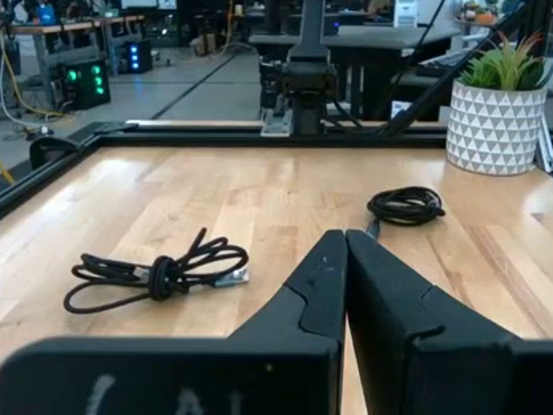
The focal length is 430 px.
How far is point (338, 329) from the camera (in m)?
0.062
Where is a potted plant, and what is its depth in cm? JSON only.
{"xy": [499, 88], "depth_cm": 63.4}
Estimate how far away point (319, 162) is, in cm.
69.8
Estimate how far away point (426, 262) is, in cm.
43.1
